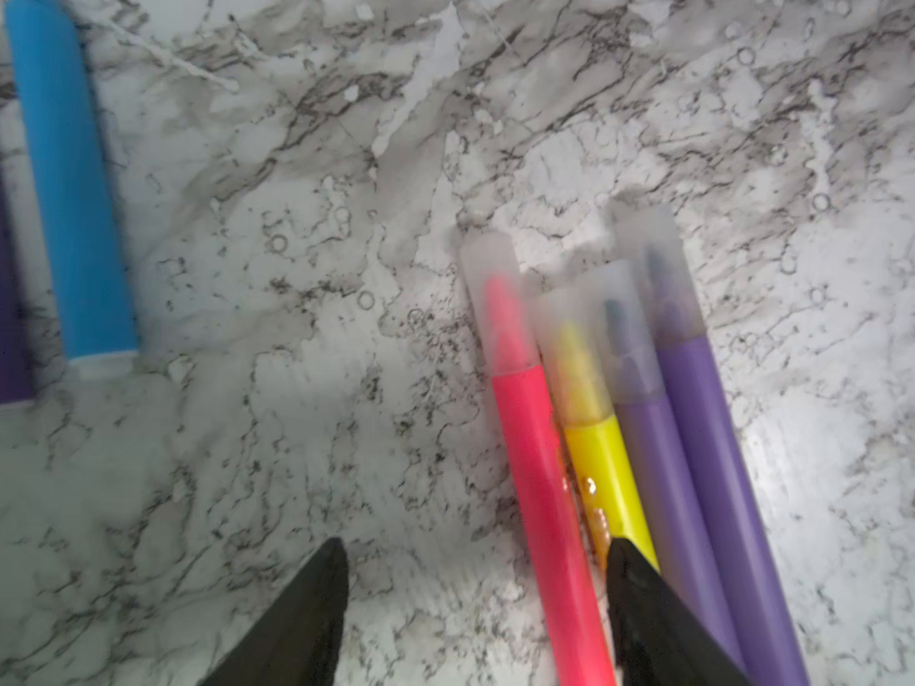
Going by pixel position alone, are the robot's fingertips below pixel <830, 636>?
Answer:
No.
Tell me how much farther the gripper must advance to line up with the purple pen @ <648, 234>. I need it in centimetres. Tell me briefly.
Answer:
5.5cm from the fingertips.
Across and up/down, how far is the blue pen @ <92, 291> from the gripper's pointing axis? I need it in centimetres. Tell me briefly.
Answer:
Move the gripper 10.3cm to the left and 4.4cm up.
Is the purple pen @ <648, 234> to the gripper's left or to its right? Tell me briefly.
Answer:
The answer is right.
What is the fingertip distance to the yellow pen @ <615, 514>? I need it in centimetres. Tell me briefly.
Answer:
Estimated at 4.2cm.
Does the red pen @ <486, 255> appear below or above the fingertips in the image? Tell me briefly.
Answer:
The red pen @ <486, 255> appears above the fingertips in the image.
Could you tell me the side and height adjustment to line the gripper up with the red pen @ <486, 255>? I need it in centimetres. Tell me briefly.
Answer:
Jog 0.4cm to the right and 4.9cm up.
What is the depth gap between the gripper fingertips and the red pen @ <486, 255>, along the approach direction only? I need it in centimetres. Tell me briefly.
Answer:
Estimated 5.5cm.
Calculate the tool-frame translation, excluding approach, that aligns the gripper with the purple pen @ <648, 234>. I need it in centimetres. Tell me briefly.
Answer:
It's 5.0cm to the right and 5.5cm up.
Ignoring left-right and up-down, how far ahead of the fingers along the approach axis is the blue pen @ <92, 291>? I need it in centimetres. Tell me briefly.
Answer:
I'd say 4.1cm.
